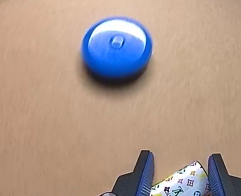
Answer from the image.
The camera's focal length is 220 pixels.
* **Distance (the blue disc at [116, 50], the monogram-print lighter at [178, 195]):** 99 millimetres.
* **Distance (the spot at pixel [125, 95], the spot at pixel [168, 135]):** 39 millimetres.
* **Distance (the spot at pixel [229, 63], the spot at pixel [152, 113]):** 80 millimetres.
